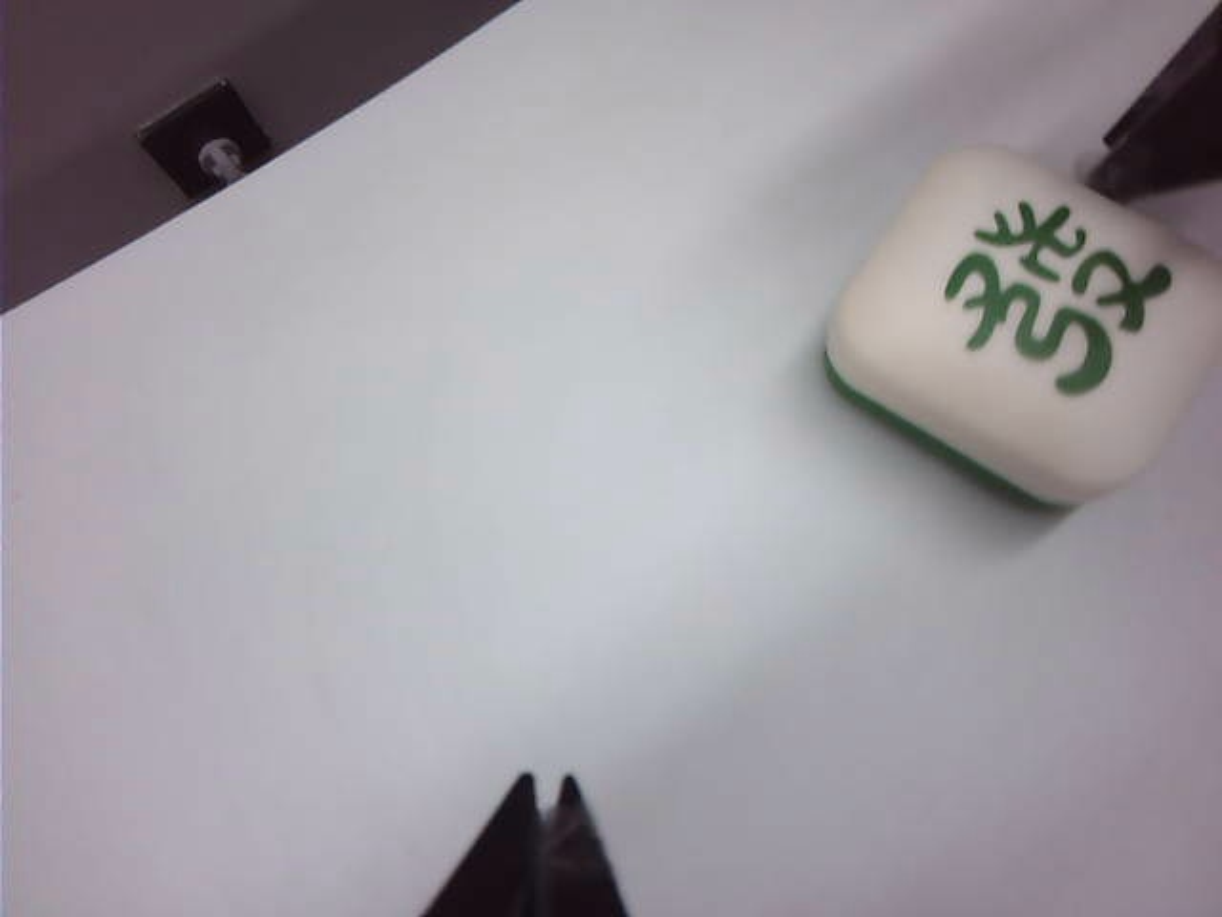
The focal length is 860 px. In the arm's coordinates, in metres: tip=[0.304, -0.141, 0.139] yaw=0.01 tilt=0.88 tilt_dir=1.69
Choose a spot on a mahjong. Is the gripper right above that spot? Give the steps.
Mahjong: at (1022, 325)
Spot straight below the gripper: (666, 800)
Gap right in the image ≈ 0.104 m
Gap up in the image ≈ 0.127 m
Image right, in the arm's axes = (cos(yaw), sin(yaw)) = (cos(0.01), sin(0.01)) = (1.000, 0.010)
Image up, in the arm's axes = (-sin(yaw), cos(yaw)) = (-0.010, 1.000)
Move = gap right · image right + gap up · image up = 0.104 · (1.000, 0.010) + 0.127 · (-0.010, 1.000) = (0.103, 0.128) m
Target = tip + move = (0.304, -0.141) + (0.103, 0.128) = (0.407, -0.013) m
Length of the move = √(0.103² + 0.128²) = 0.164 m
Lined up (within 0.02 m)? 0.164 ≥ 0.02, so no
